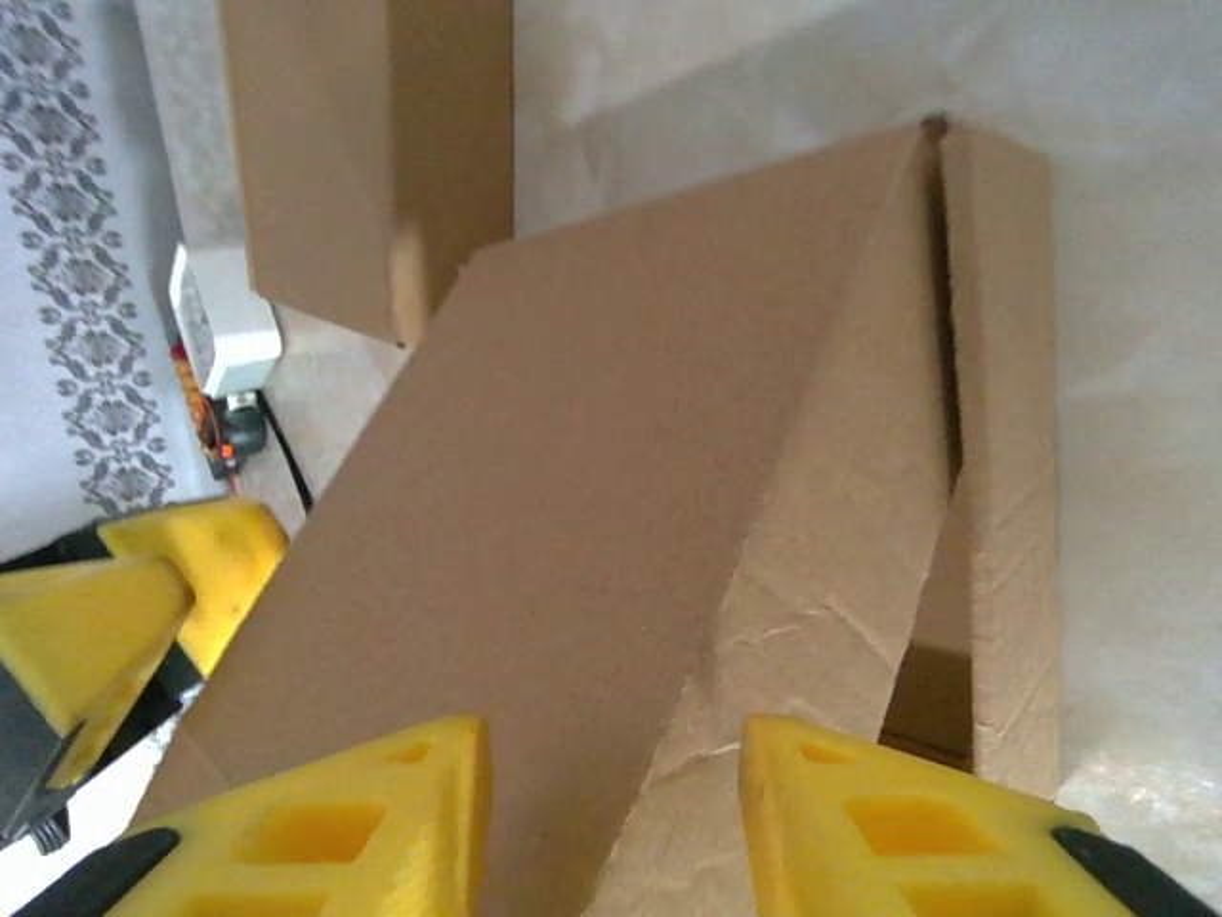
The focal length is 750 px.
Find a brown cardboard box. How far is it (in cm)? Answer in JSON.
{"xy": [634, 514], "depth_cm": 11.9}
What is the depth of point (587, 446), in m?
0.138
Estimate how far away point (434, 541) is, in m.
0.153
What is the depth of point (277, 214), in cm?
33.2
